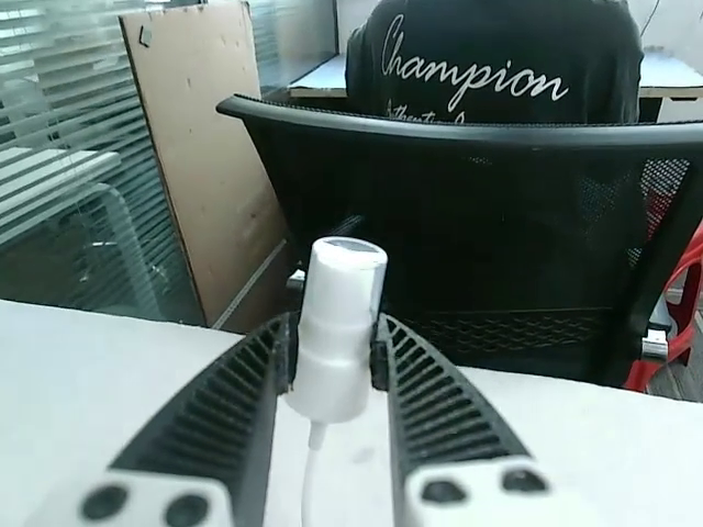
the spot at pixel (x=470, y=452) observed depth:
8.8 cm.
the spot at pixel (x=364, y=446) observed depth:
37.8 cm.
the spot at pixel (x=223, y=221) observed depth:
123.7 cm.
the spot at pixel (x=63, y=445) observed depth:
38.7 cm.
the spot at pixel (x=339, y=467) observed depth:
36.3 cm.
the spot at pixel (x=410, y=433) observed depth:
9.3 cm.
